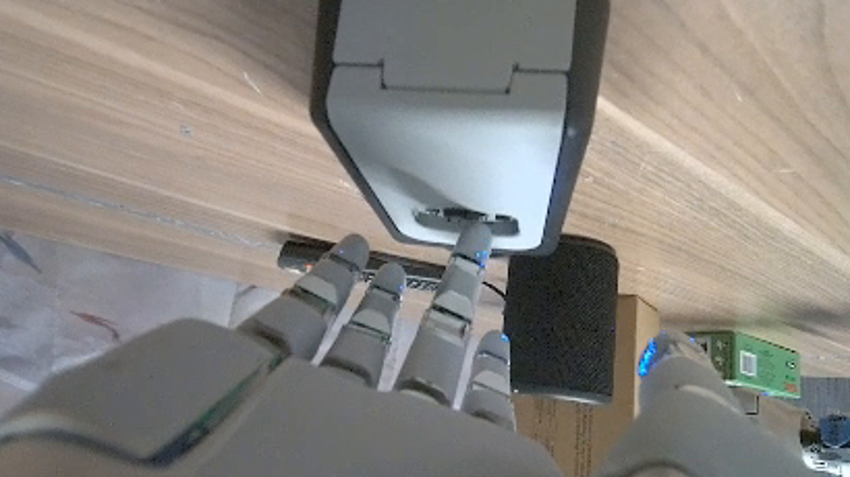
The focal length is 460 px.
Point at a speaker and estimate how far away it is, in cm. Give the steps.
Pixel: (558, 320)
Edges: (504, 315), (614, 320)
Size in pixels = √((614 − 504)² + (320 − 315)²) = 110 px
Actual size ≈ 7.4 cm
Depth = focal length × actual size ÷ size in pixels = 460 × 7.4 ÷ 110 = 30.9 cm
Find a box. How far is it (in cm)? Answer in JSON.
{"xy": [757, 363], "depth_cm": 55.5}
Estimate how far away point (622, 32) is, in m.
0.144
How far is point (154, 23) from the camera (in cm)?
16.9
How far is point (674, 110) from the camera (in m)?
0.176
